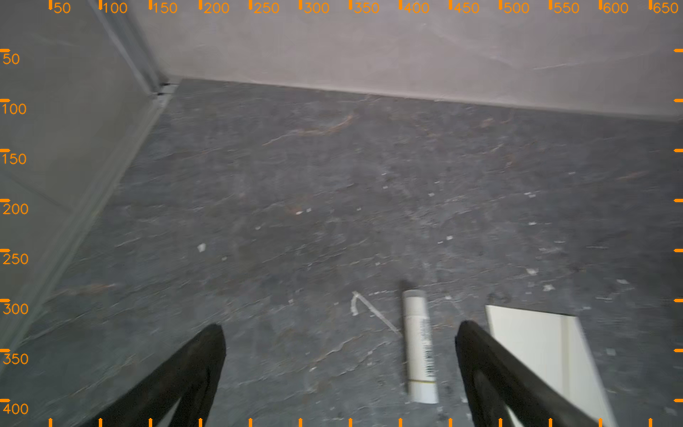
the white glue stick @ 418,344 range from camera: 25 cm
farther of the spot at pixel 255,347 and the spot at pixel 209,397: the spot at pixel 255,347
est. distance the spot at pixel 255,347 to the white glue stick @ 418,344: 17 cm
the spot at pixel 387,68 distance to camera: 48 cm
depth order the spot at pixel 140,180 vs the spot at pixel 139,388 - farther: the spot at pixel 140,180
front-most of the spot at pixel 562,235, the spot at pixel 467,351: the spot at pixel 467,351
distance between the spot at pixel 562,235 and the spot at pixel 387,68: 40 cm
